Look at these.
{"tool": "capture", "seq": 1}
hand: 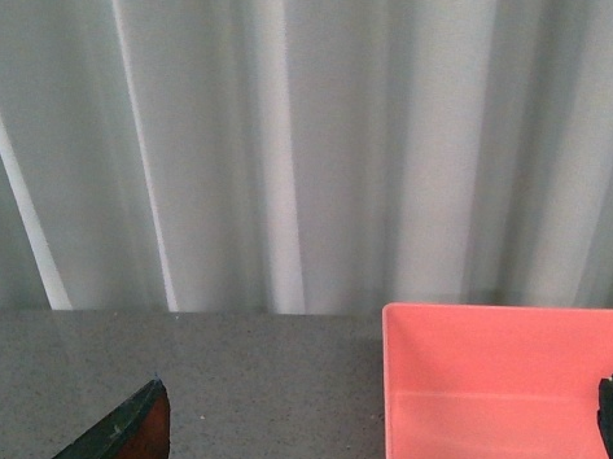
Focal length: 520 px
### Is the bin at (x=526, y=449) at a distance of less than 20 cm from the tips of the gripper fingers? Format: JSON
{"value": false}

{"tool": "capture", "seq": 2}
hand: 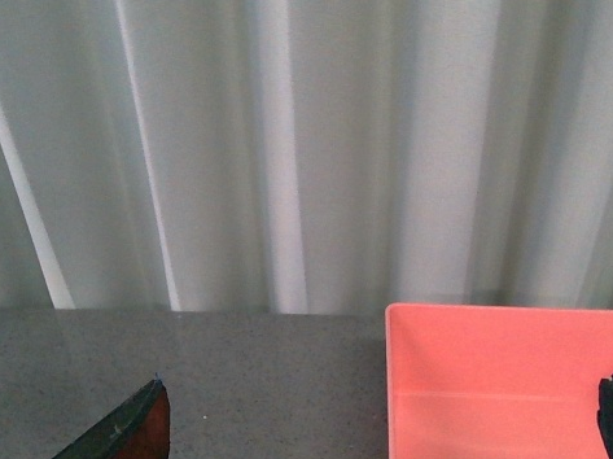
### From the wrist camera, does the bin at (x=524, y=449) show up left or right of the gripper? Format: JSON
{"value": "right"}

